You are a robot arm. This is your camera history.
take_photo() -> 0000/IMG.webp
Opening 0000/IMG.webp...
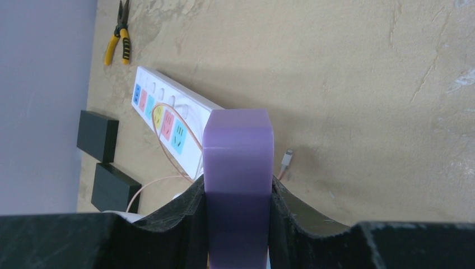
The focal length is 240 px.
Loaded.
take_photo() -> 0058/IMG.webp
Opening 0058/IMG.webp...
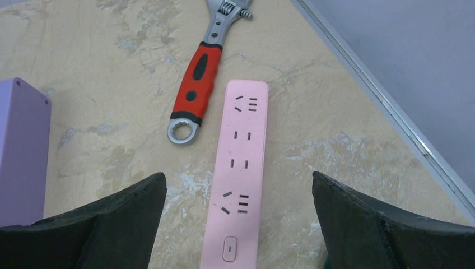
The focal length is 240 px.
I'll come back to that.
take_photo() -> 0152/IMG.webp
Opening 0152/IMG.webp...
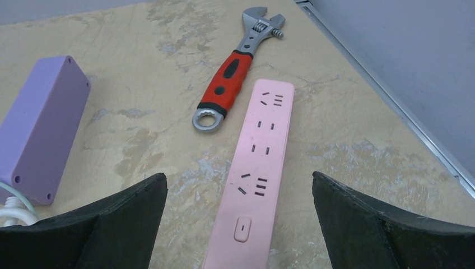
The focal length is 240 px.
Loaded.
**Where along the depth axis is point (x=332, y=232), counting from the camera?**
11.7 cm

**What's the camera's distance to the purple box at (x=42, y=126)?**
21.6 cm

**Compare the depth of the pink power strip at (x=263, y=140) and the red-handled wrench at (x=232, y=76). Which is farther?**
the red-handled wrench

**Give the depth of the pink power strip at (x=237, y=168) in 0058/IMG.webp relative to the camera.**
21.9 cm

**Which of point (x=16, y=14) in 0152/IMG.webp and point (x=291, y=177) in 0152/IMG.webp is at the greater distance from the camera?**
point (x=16, y=14) in 0152/IMG.webp

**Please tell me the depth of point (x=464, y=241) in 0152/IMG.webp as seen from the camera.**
4.8 cm

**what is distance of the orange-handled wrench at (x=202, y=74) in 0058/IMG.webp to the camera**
27.6 cm

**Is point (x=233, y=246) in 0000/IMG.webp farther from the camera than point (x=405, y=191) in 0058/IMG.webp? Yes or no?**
no

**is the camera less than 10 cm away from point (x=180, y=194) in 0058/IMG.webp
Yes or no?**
no

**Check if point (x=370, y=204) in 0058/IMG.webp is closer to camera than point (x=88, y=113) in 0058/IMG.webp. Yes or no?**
yes

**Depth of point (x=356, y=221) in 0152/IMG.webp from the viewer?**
9.2 cm

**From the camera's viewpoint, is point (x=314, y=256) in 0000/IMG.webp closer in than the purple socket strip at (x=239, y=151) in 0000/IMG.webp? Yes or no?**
yes

